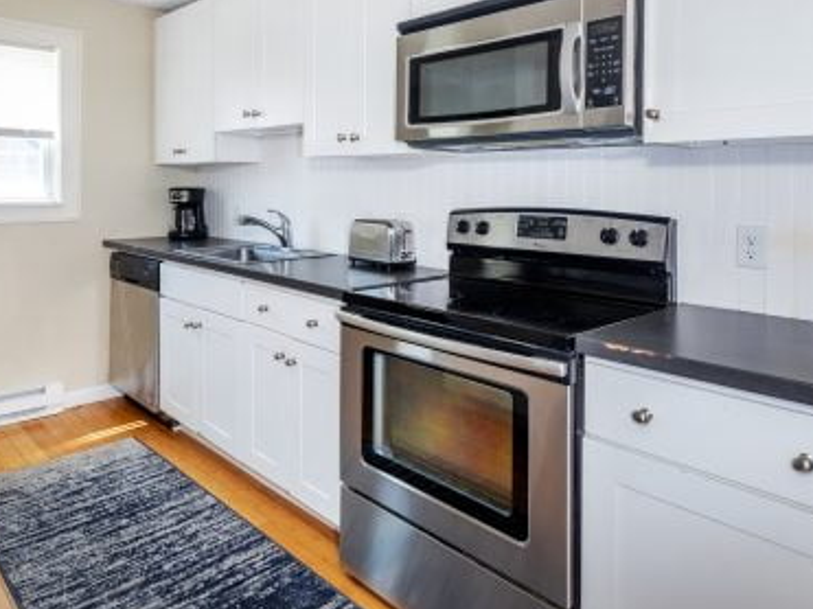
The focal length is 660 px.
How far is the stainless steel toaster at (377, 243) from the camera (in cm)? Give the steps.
Edge pixels: (348, 243), (414, 243)
Actual size ≈ 25.2 cm
Size in pixels = 414 - 348 = 66 px
Distance = focal length · actual size / size in pixels = 660 · 25.2 / 66 = 252.0 cm
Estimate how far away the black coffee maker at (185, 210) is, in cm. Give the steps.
Edge pixels: (188, 186), (188, 240)
Actual size ≈ 30.8 cm
Size in pixels = 240 - 186 = 54 px
Distance = focal length · actual size / size in pixels = 660 · 30.8 / 54 = 376.4 cm
